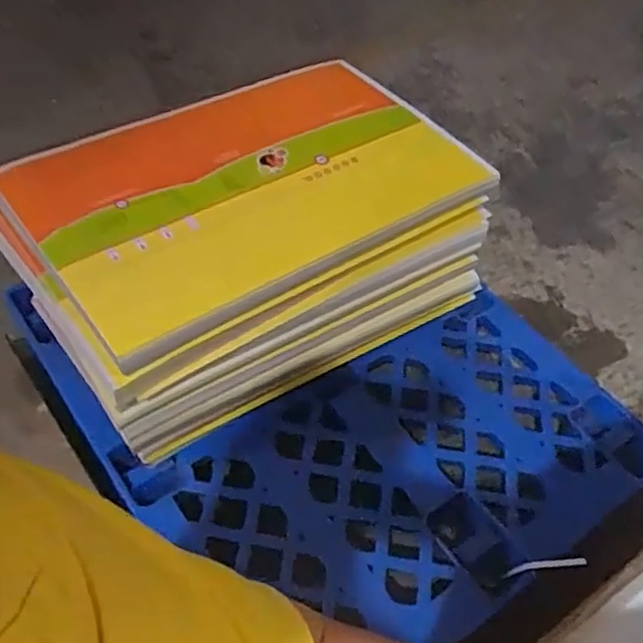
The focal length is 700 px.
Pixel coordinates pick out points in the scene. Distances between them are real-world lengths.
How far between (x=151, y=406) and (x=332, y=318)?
0.367 m

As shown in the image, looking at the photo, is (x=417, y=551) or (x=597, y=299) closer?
(x=417, y=551)

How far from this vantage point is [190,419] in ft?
4.040

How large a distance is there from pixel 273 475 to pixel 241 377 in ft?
0.655

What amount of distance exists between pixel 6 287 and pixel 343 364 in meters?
0.693

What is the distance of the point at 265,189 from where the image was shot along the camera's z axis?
3.950ft

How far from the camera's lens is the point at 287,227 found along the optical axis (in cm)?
124.3

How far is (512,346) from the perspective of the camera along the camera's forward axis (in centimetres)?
162.9

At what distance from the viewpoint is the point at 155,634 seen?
0.282 meters

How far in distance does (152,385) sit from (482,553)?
658mm

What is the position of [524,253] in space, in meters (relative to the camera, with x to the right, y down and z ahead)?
(0.554, -0.187, 1.916)

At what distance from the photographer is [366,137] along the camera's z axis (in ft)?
4.540

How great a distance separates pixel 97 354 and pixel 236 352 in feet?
0.755

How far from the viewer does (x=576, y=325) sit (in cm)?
176.7

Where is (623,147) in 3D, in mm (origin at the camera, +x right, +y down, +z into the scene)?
(943, -544, 2191)

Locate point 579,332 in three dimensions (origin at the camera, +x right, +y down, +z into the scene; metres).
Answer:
(0.642, 0.026, 1.752)

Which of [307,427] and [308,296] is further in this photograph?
[307,427]

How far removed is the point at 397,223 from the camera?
1246mm

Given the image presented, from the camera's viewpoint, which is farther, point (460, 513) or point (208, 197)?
point (460, 513)

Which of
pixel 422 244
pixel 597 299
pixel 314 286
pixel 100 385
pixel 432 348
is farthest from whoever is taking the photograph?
pixel 597 299

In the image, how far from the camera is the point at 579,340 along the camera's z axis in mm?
1730

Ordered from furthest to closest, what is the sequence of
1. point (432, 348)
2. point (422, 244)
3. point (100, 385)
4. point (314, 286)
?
point (432, 348), point (422, 244), point (314, 286), point (100, 385)

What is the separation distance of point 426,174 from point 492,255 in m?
0.629
